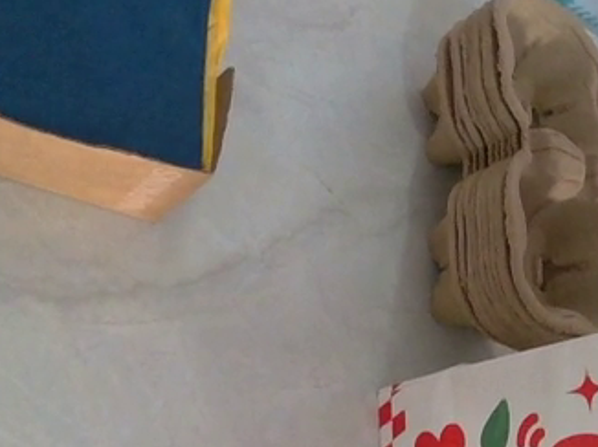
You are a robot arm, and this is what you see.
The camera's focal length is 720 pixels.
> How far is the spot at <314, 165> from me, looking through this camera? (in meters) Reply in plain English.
About 0.417 metres.
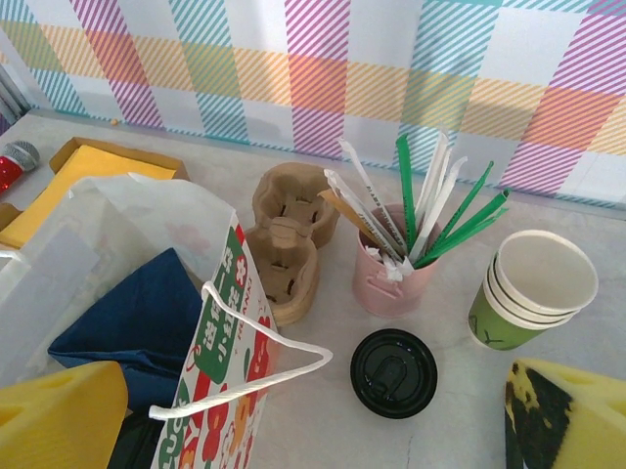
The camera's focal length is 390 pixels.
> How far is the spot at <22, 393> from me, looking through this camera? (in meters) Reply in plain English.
About 0.074 metres.
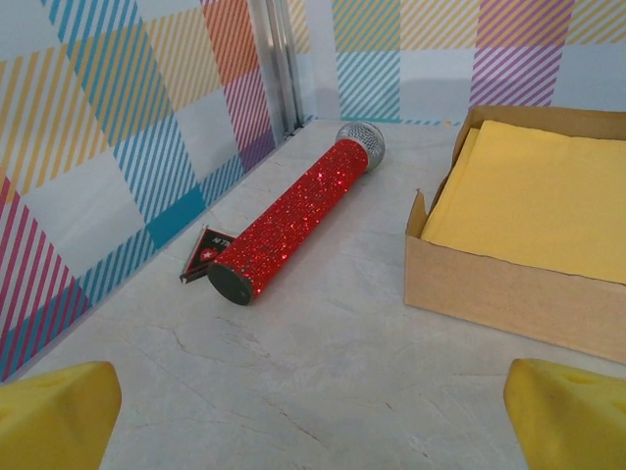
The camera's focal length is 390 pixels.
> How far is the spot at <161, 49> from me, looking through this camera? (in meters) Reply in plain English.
About 0.382 metres.
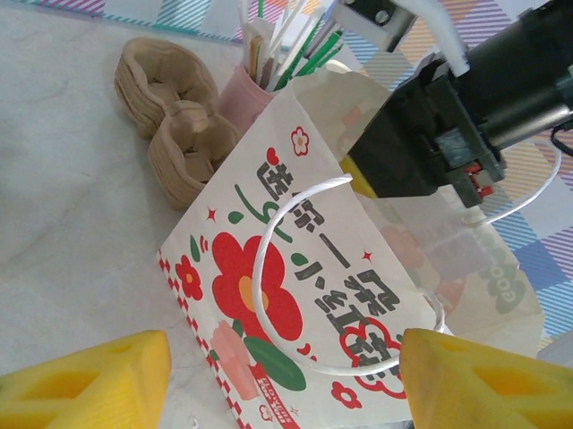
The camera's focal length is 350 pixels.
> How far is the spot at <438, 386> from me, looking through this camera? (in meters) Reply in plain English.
About 0.072 metres.
